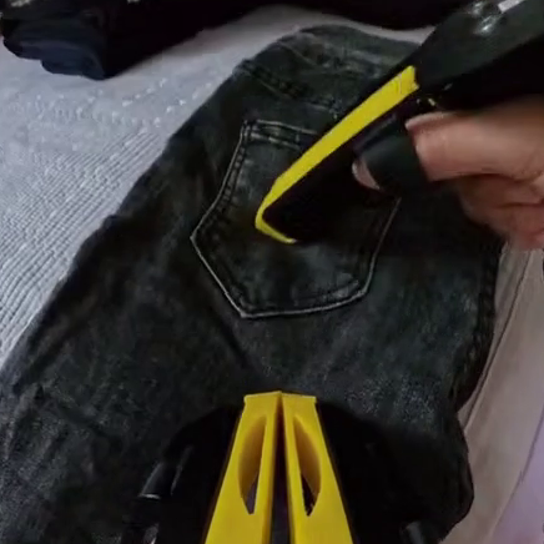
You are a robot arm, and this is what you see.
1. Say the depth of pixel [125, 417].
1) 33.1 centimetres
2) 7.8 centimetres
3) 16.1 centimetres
3) 16.1 centimetres
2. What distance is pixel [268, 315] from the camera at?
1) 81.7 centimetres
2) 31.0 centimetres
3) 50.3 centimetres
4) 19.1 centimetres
4) 19.1 centimetres
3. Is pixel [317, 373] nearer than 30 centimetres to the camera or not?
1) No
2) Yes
2) Yes
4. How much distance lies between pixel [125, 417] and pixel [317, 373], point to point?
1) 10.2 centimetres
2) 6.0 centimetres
1) 10.2 centimetres
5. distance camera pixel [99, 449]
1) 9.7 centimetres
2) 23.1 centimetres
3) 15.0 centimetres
3) 15.0 centimetres
